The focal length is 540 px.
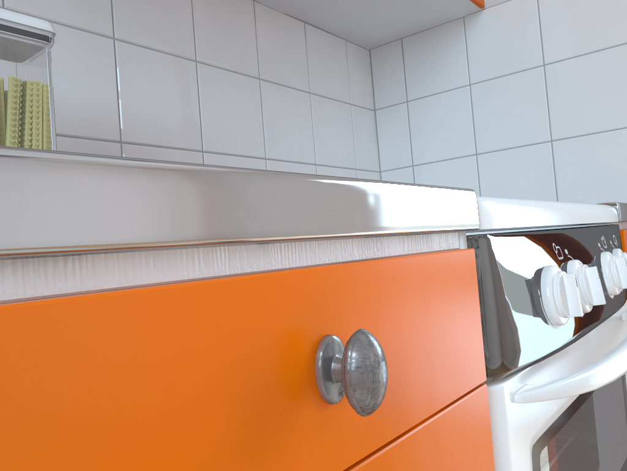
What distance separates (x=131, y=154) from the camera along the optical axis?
973 mm

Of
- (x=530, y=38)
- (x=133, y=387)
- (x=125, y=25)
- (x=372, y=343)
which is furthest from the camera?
(x=530, y=38)

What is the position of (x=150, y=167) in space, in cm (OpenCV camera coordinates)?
(-5, -2, 20)

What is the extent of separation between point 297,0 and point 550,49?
621 millimetres

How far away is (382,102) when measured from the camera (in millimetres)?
1615

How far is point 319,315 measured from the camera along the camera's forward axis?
27 cm

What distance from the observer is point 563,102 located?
1298 mm

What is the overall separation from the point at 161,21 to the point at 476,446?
37.3 inches

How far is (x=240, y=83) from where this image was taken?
1205mm

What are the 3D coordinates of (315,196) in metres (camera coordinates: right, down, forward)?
(0.01, -0.02, 0.27)

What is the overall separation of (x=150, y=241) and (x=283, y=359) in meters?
0.09

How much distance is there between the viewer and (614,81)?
1.23 m

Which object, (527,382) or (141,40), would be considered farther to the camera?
(141,40)

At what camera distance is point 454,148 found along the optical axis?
1.48 m

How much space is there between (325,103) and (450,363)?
115cm

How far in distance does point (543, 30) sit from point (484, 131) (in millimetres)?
271

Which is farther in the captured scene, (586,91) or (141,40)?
(586,91)

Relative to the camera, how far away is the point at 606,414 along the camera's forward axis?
73cm

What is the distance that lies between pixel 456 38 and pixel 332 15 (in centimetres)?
35

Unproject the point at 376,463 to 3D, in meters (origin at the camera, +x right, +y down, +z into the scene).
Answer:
(0.04, 0.13, 0.30)

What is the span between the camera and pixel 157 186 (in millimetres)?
201

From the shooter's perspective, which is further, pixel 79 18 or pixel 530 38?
pixel 530 38

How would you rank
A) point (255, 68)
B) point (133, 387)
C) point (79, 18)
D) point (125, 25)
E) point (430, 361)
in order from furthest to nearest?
point (255, 68), point (125, 25), point (79, 18), point (430, 361), point (133, 387)
